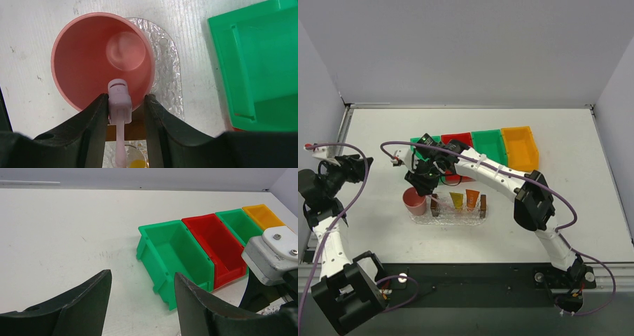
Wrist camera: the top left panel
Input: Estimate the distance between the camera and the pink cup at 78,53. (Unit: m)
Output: about 0.182 metres
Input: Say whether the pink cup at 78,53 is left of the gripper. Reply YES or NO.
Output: YES
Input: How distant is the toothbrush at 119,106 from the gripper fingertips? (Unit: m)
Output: about 0.015 metres
